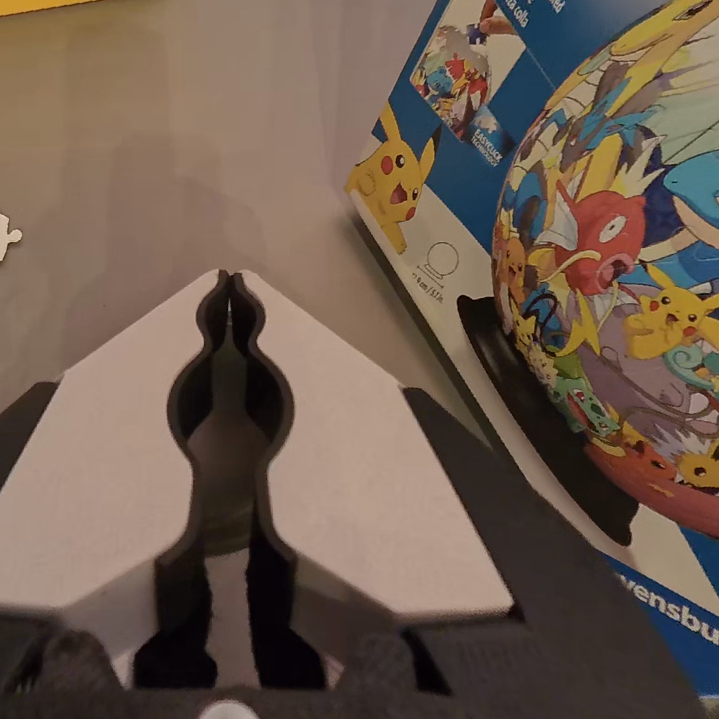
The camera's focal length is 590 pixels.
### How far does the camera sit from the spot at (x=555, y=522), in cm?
8.2 centimeters or so.

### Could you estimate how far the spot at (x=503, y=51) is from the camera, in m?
0.170 meters, roughly.

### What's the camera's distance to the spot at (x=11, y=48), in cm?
27.1 centimeters, roughly.

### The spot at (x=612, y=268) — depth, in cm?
Roughly 16.4 centimeters.

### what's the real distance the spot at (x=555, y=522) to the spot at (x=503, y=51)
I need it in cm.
Somewhere around 13.7 centimeters.

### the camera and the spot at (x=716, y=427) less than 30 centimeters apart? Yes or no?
yes

